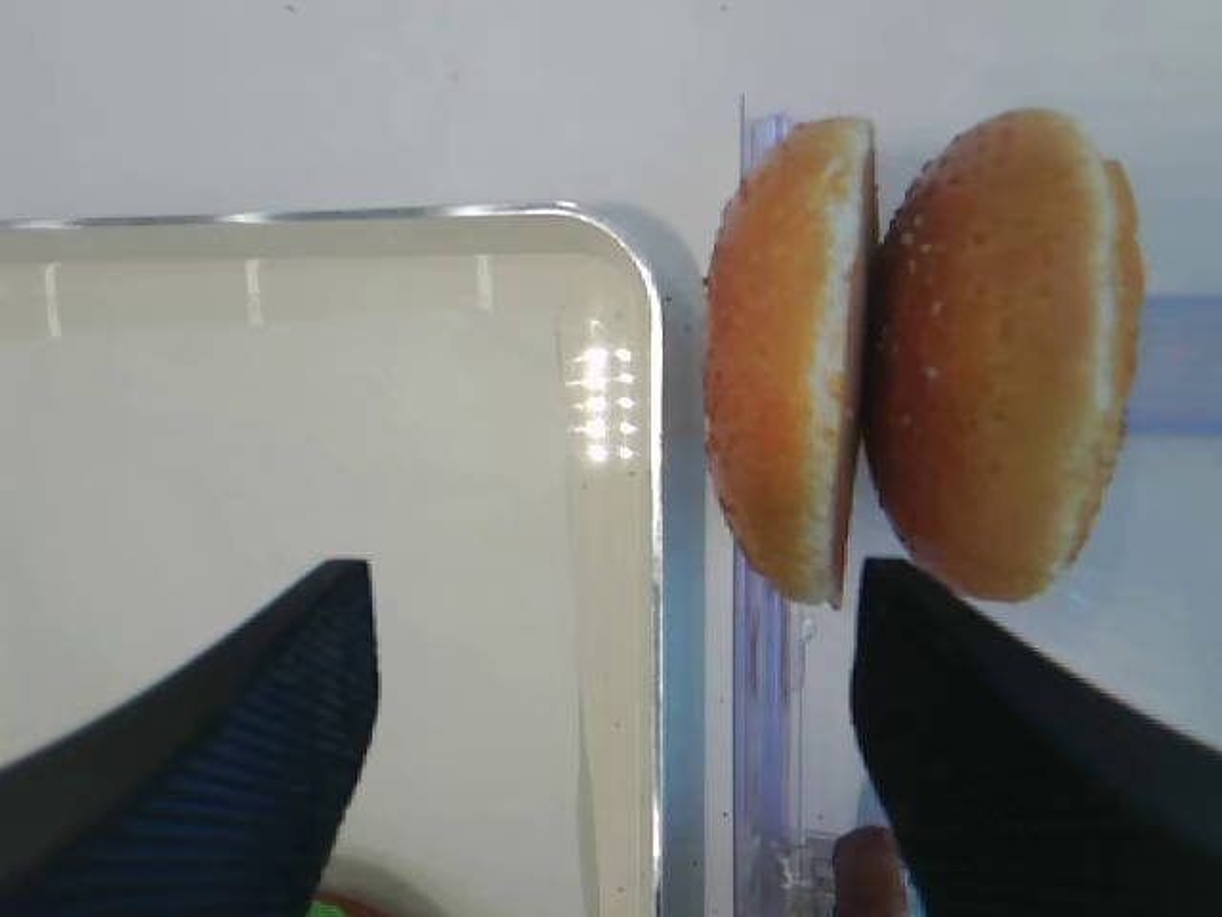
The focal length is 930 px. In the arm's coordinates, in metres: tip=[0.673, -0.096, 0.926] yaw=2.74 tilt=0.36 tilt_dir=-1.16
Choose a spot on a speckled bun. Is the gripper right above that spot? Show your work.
Speckled bun: pixel (799, 228)
Where the gripper would land: (744, 458)
Gap right in the image ≈ 0.019 m
Gap up in the image ≈ 0.054 m
Image right, in the arm's axes = (cos(yaw), sin(yaw)) = (cos(2.74), sin(2.74)) = (-0.920, 0.391)
Image up, in the arm's axes = (-sin(yaw), cos(yaw)) = (-0.391, -0.920)
Move = gap right · image right + gap up · image up = 0.019 · (-0.920, 0.391) + 0.054 · (-0.391, -0.920) = (-0.039, -0.042) m
Goal = tip + move = (0.673, -0.096) + (-0.039, -0.042) = (0.634, -0.138) m
Distance to move = √((-0.039)² + (-0.042)²) = 0.057 m
Lined up (within 0.02 m)? 0.057 ≥ 0.02, so no
